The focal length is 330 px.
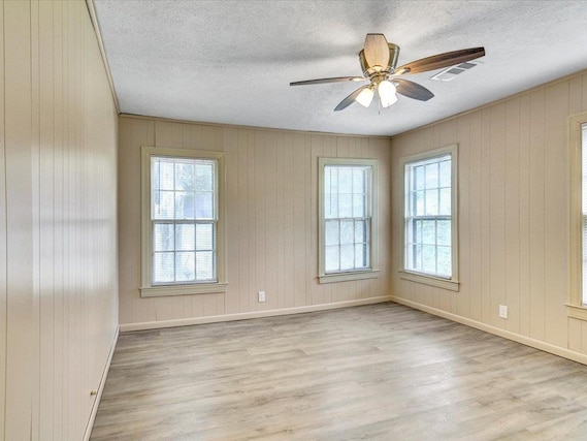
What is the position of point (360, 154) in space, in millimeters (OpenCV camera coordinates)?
(1036, -1029, 5256)

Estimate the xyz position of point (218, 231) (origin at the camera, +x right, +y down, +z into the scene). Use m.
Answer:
(-0.99, 0.15, 4.33)

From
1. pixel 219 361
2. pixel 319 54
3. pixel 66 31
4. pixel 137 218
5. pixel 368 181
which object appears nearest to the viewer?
pixel 66 31

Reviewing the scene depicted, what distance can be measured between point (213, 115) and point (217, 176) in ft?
2.53

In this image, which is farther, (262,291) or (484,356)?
(262,291)

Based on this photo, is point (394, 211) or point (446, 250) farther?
point (394, 211)

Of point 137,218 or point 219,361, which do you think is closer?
point 219,361

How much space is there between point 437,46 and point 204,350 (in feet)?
11.1

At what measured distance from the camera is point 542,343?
3442 millimetres

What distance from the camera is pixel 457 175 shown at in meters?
4.31

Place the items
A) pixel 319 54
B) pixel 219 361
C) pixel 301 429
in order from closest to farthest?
pixel 301 429, pixel 319 54, pixel 219 361

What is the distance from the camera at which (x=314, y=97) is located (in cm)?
349

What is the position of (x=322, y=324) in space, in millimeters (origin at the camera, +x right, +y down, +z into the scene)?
(360, 1320, 4256)

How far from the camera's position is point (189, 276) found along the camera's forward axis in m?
4.24

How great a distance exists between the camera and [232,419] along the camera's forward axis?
2.22 m

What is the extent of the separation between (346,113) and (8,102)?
3.64 metres

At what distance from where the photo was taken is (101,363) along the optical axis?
2.49m

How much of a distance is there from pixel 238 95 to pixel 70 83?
2048 mm

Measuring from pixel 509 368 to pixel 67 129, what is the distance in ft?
12.2

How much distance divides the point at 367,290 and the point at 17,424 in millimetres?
4834

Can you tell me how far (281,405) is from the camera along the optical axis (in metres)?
2.40

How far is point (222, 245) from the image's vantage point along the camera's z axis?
4.33m

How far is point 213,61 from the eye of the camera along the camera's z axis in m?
2.63
